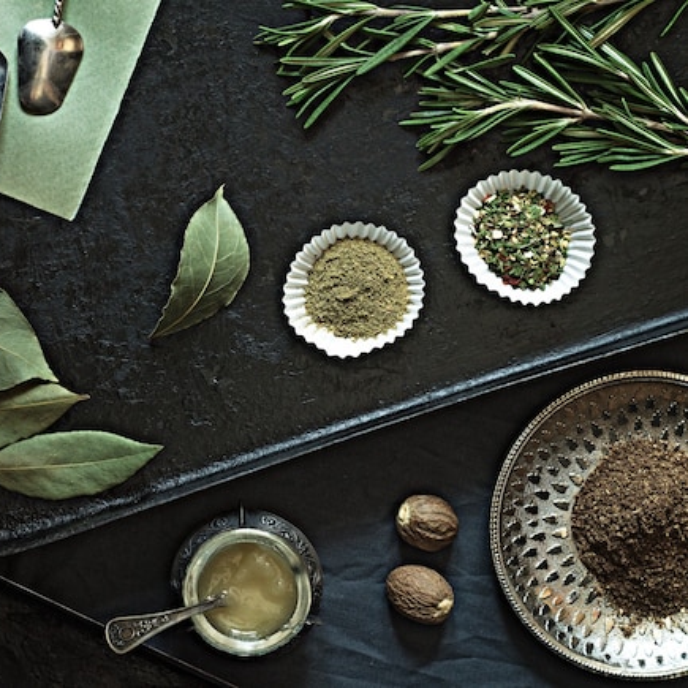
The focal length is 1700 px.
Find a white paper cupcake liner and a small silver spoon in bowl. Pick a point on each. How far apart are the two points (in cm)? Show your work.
White paper cupcake liner: pixel (301, 283), depth ≈ 63.2 cm
Small silver spoon in bowl: pixel (152, 623), depth ≈ 61.7 cm
Gap in the image plane ≈ 13.6 cm
Depth gap = 63.2 − 61.7 = 1.5 cm
Total distance = √(gap in the image plane² + depth gap²) = √(13.6² + 1.5²) = 13.7 cm
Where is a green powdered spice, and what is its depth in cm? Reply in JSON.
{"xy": [356, 290], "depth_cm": 62.7}
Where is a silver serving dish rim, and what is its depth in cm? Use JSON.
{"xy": [261, 535], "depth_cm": 61.7}
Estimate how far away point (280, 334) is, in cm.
63.3
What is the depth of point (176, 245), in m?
0.636
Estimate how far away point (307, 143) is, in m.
0.637
